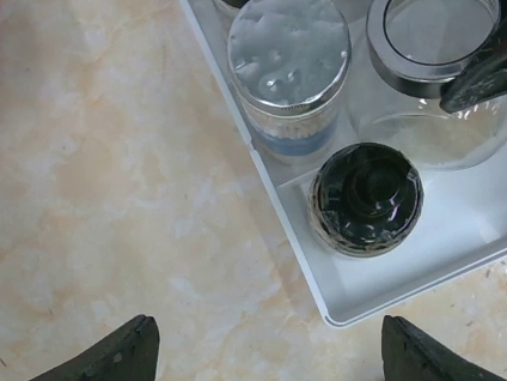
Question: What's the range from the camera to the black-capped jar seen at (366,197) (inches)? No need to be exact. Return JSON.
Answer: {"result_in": 10}

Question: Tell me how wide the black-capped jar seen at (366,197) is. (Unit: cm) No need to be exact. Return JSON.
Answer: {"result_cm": 6}

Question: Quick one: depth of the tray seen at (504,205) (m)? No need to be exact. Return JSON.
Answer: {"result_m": 0.38}

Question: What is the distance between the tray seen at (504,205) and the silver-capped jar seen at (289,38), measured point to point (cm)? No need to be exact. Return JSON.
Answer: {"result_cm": 22}

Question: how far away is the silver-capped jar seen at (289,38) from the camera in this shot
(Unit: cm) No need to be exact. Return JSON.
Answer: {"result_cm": 23}

